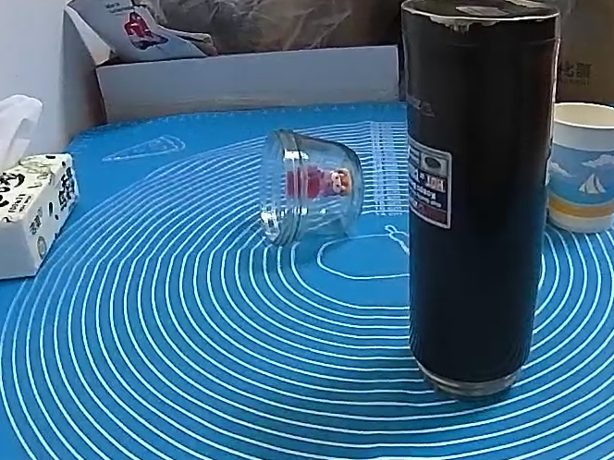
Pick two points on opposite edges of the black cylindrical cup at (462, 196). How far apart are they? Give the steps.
Physical span ≈ 6.2 cm
Edge pixels: (410, 196), (545, 196)
Apparent span = 545 - 410 = 135 px
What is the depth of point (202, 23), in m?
0.775
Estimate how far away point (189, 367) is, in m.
0.400
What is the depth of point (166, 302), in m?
0.456
